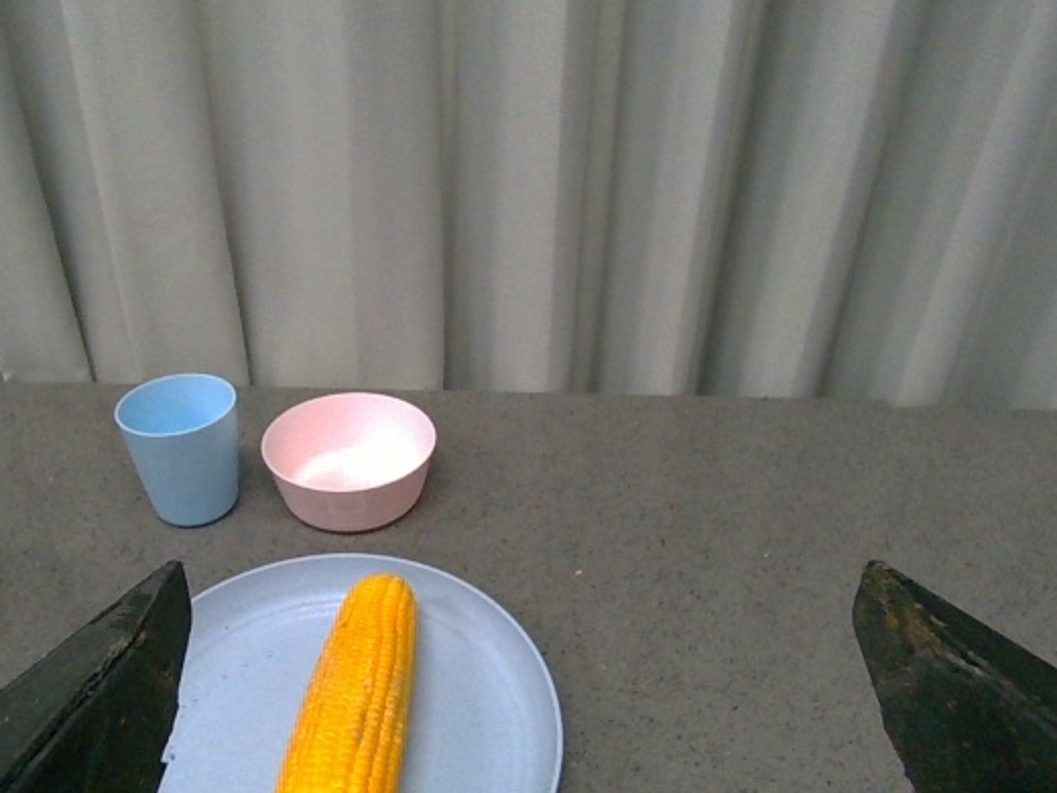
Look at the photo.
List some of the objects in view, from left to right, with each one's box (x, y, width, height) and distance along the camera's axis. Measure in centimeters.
- blue cup: [114, 374, 126, 153], 50.2 cm
- pink bowl: [262, 392, 173, 141], 61.0 cm

